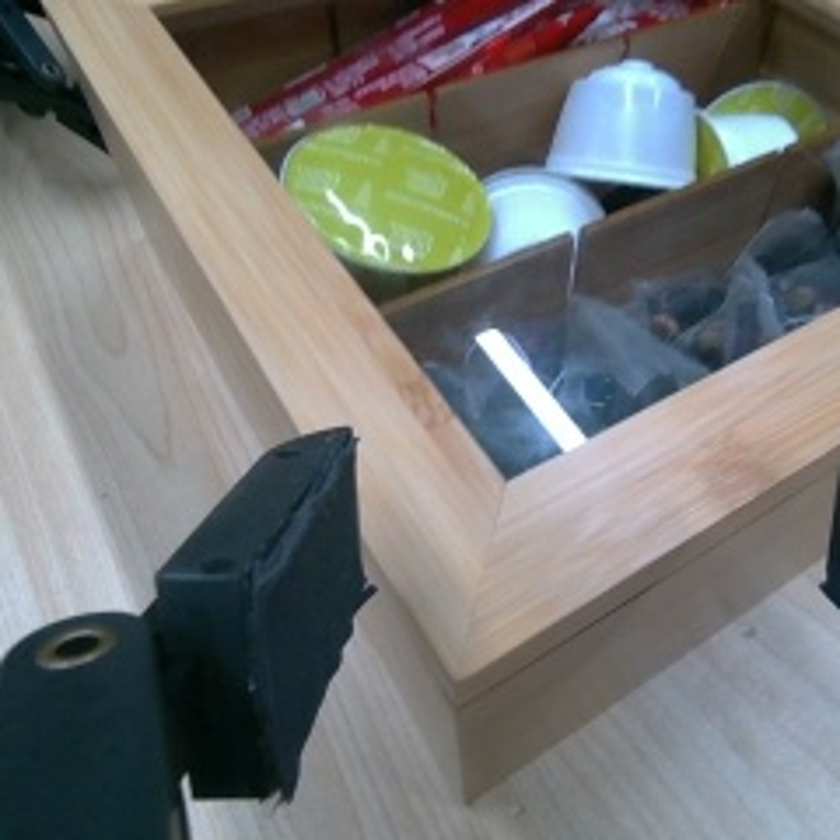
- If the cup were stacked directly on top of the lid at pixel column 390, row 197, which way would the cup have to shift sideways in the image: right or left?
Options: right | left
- left
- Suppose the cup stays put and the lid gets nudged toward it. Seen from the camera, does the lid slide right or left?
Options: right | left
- right
